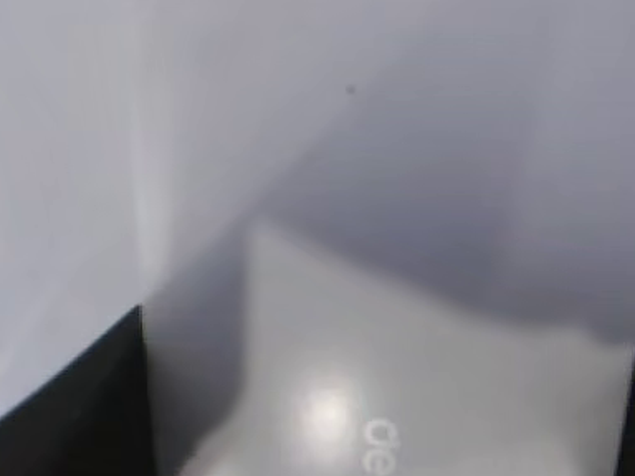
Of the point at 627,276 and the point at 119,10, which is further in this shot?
the point at 119,10

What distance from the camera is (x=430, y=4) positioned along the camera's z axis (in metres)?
0.088

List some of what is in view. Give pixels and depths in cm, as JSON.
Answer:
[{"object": "eraser", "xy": [402, 276], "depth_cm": 9.8}]

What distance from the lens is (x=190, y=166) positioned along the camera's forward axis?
9.7 centimetres

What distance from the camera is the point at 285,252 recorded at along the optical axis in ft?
0.324

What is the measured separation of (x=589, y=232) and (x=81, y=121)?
0.083 meters

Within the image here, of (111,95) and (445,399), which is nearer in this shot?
(445,399)

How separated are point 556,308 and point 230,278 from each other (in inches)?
1.56

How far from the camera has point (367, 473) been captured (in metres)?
0.107

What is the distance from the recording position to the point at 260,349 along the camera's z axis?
0.339 feet

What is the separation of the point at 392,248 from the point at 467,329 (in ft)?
0.045

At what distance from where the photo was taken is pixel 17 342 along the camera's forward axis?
0.157 meters

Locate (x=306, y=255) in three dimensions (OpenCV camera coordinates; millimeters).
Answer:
(-1, 2, 99)

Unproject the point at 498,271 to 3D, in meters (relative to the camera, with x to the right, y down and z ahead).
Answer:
(0.022, 0.004, 0.096)

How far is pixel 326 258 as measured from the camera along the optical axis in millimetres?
98

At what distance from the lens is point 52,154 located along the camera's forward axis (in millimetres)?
138

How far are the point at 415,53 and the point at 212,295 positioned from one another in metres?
0.038

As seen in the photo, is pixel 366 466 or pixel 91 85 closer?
pixel 366 466
